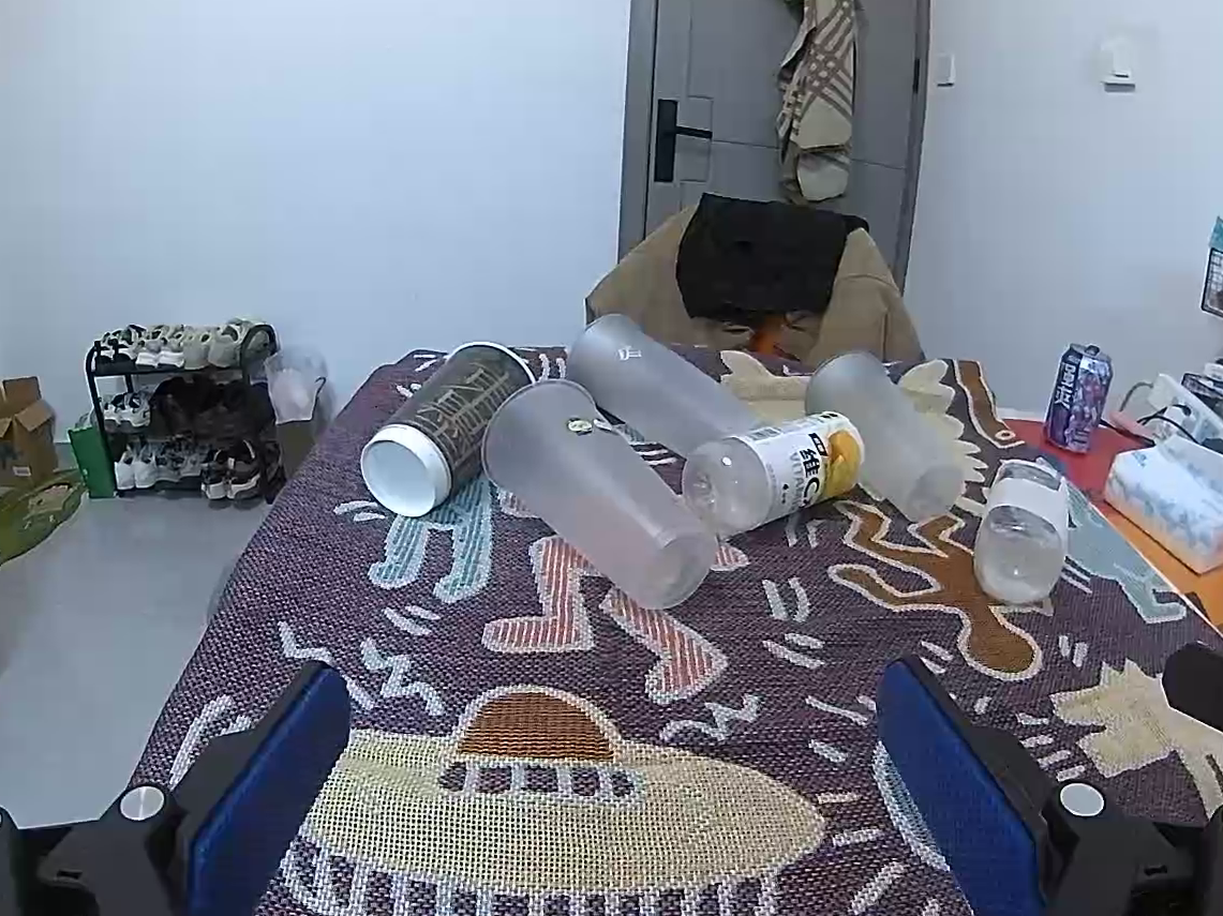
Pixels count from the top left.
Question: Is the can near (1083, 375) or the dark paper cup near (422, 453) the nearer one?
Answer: the dark paper cup

